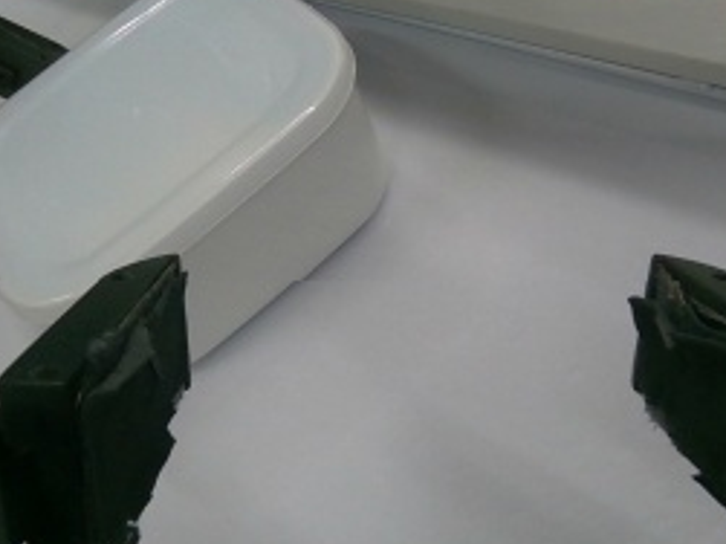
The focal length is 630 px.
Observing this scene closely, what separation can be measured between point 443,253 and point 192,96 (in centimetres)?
9.6

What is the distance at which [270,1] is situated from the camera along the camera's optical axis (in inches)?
8.17

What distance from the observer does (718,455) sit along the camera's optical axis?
8.0 centimetres

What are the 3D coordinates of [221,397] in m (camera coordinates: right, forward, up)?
(-0.047, 0.210, -0.042)

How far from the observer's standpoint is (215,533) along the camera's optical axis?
18.8cm

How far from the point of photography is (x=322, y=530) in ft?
0.586

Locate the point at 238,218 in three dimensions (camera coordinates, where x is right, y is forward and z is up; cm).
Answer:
(-3.7, 18.6, 1.6)

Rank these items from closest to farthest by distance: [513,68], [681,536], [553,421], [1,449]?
[1,449] < [681,536] < [553,421] < [513,68]

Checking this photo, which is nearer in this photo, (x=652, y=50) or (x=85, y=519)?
(x=85, y=519)

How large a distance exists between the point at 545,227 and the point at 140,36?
0.510 ft

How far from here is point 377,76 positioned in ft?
0.864

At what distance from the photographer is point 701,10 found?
209 mm

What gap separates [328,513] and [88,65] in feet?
0.566

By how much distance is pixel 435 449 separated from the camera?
180 millimetres

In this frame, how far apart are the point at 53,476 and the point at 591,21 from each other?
22.3cm

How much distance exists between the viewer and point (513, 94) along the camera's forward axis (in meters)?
0.236

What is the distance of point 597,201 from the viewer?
20.3 cm

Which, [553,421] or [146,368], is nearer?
[146,368]

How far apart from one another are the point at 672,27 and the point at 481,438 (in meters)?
0.150

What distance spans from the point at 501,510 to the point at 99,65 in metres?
0.195

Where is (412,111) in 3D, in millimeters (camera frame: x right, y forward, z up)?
(19, 248, 64)

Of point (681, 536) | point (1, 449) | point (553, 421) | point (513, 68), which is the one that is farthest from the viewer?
point (513, 68)

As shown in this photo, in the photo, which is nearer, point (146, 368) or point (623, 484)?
point (146, 368)
